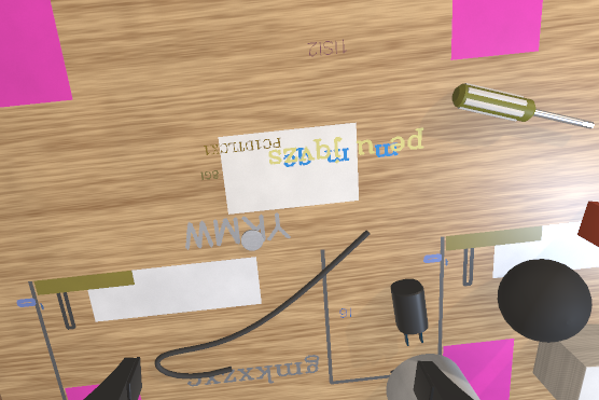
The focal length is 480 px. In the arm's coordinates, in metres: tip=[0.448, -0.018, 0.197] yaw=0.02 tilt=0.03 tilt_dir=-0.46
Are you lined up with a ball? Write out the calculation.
Ball: at (544, 300)
Where the gripper would land: (260, 193)
Error right in the picture: about 0.214 m
Error up in the picture: about -0.064 m
Picture right, in the arm's axes = (cos(yaw), sin(yaw)) = (cos(0.02), sin(0.02)) = (1.000, 0.020)
Picture up, in the arm's axes = (-sin(yaw), cos(yaw)) = (-0.020, 1.000)
Move = error right * picture right + error up * picture up = 0.214 * (1.000, 0.020) + (-0.064) * (-0.020, 1.000) = (0.215, -0.060) m
Target = tip + move = (0.448, -0.018) + (0.215, -0.060) = (0.663, -0.078) m
Length of the move = sqrt(0.215^2 + (-0.060)^2) = 0.223 m
Lined up (within 0.02 m)? 0.223 >= 0.02, so no
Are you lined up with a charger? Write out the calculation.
Charger: at (409, 307)
Where the gripper would land: (260, 193)
Error right in the picture: about 0.124 m
Error up in the picture: about -0.089 m
Picture right, in the arm's axes = (cos(yaw), sin(yaw)) = (cos(0.02), sin(0.02)) = (1.000, 0.020)
Picture up, in the arm's axes = (-sin(yaw), cos(yaw)) = (-0.020, 1.000)
Move = error right * picture right + error up * picture up = 0.124 * (1.000, 0.020) + (-0.089) * (-0.020, 1.000) = (0.126, -0.087) m
Target = tip + move = (0.448, -0.018) + (0.126, -0.087) = (0.574, -0.105) m
Length of the move = sqrt(0.126^2 + (-0.087)^2) = 0.153 m
Lined up (within 0.02 m)? 0.153 >= 0.02, so no
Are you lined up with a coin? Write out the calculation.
Coin: at (252, 239)
Where the gripper would land: (260, 193)
Error right in the picture: about -0.006 m
Error up in the picture: about -0.040 m
Picture right, in the arm's axes = (cos(yaw), sin(yaw)) = (cos(0.02), sin(0.02)) = (1.000, 0.020)
Picture up, in the arm's axes = (-sin(yaw), cos(yaw)) = (-0.020, 1.000)
Move = error right * picture right + error up * picture up = -0.006 * (1.000, 0.020) + (-0.040) * (-0.020, 1.000) = (-0.005, -0.040) m
Target = tip + move = (0.448, -0.018) + (-0.005, -0.040) = (0.443, -0.058) m
Length of the move = sqrt((-0.005)^2 + (-0.040)^2) = 0.040 m
Lined up (within 0.02 m)? 0.040 >= 0.02, so no
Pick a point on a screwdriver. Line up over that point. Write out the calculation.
Screwdriver: at (505, 106)
Where the gripper would land: (260, 193)
Error right in the picture: about 0.179 m
Error up in the picture: about 0.074 m
Picture right, in the arm's axes = (cos(yaw), sin(yaw)) = (cos(0.02), sin(0.02)) = (1.000, 0.020)
Picture up, in the arm's axes = (-sin(yaw), cos(yaw)) = (-0.020, 1.000)
Move = error right * picture right + error up * picture up = 0.179 * (1.000, 0.020) + 0.074 * (-0.020, 1.000) = (0.178, 0.078) m
Target = tip + move = (0.448, -0.018) + (0.178, 0.078) = (0.626, 0.060) m
Length of the move = sqrt(0.178^2 + 0.078^2) = 0.194 m
Lined up to begin with (within 0.02 m)? 0.194 >= 0.02, so no
